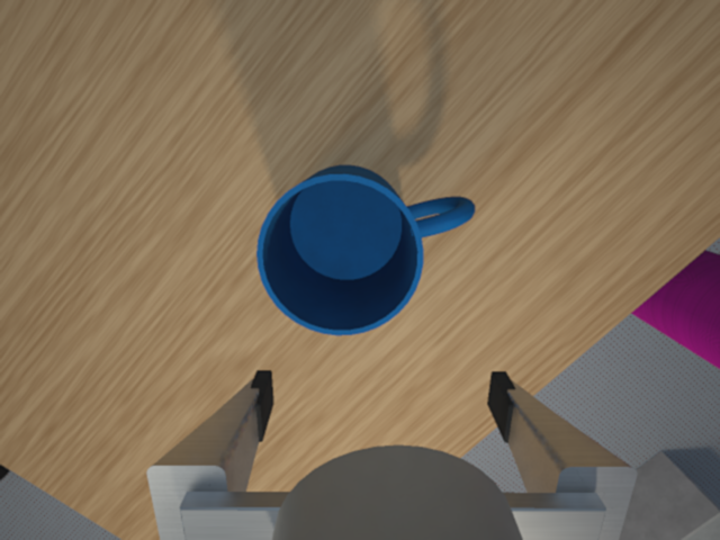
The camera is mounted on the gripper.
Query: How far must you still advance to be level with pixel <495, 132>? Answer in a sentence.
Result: That'd be 6.0 in.
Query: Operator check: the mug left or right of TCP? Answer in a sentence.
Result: The answer is left.
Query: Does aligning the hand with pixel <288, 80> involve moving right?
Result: no
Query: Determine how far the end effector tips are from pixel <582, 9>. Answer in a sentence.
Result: It measures 10.3 in.
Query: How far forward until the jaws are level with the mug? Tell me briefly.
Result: The mug: 5.7 in.
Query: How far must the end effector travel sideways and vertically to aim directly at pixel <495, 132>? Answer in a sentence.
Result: Translate 3.2 in right and 3.7 in up.
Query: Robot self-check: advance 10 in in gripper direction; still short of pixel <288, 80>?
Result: no
